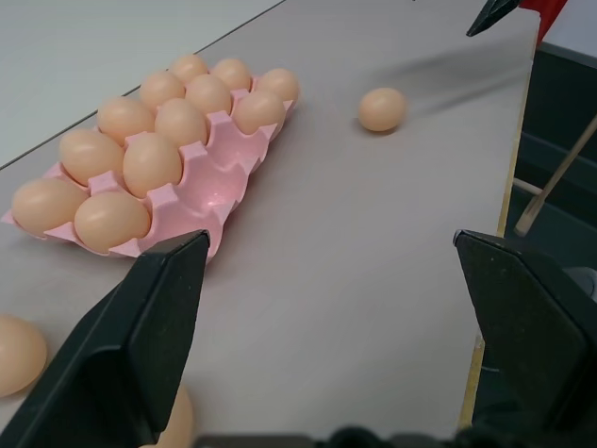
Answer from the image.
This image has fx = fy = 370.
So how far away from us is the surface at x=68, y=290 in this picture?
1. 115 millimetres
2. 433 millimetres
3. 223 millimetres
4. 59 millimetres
3. 223 millimetres

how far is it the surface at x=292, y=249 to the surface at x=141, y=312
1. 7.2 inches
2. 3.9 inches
1. 7.2 inches

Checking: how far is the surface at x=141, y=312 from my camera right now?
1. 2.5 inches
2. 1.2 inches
1. 2.5 inches

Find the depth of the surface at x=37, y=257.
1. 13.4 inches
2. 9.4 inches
2. 9.4 inches

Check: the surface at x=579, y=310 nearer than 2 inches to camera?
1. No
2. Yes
1. No

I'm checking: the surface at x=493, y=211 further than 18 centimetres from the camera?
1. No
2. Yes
2. Yes

